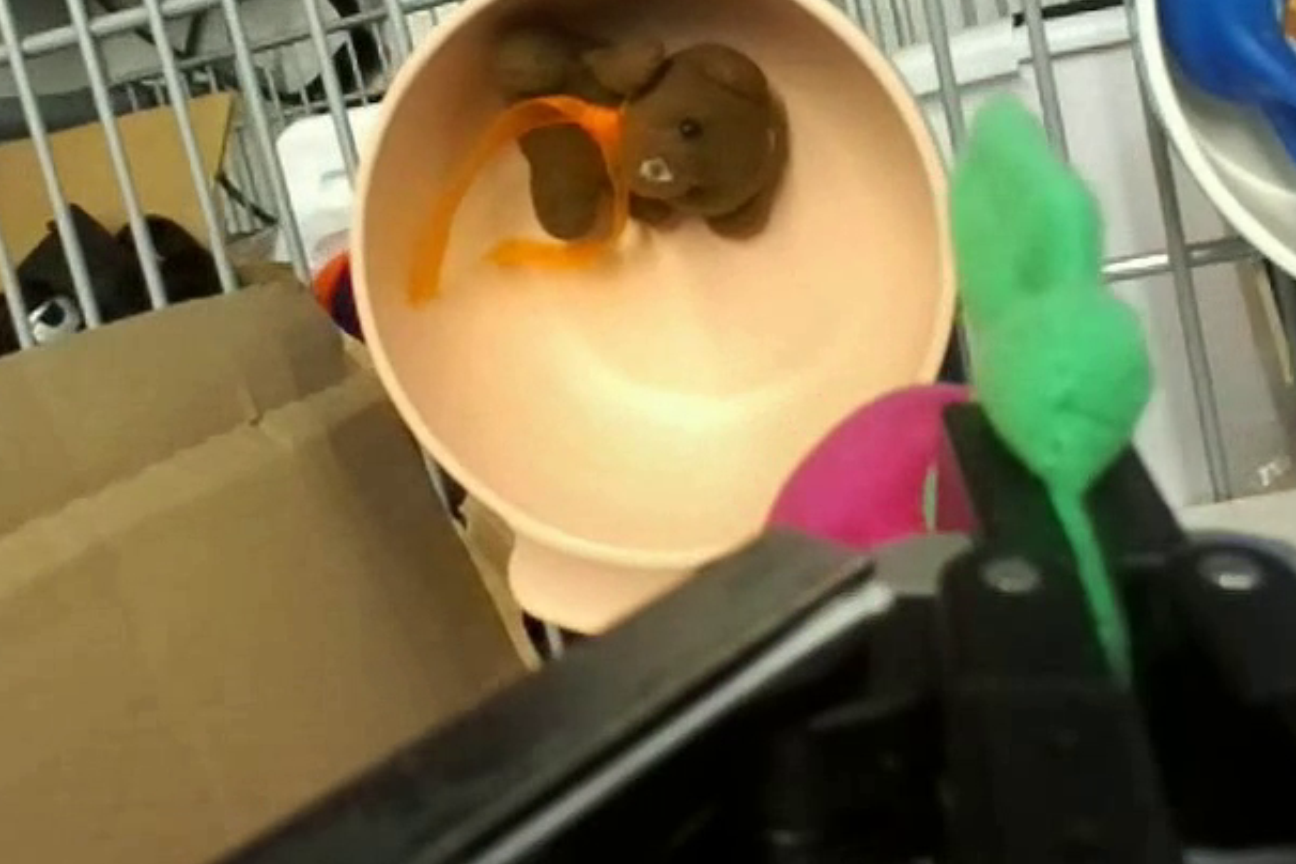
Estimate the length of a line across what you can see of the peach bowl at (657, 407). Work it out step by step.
Actual size ≈ 11.9 cm
Opposite edges: (381, 377), (890, 69)
Size in pixels = √((890 − 381)² + (377 − 69)²) = 595 px
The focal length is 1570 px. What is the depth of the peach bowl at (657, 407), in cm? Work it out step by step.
Depth = focal length × actual size / size in pixels = 1570 × 11.9 / 595 = 31.4 cm
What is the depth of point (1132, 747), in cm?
9.6
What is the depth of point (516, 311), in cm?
34.2
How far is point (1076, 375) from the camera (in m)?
0.154
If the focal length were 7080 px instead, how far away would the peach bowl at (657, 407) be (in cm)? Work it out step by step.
Depth = focal length × actual size / size in pixels = 7080 × 11.9 / 595 = 141.6 cm
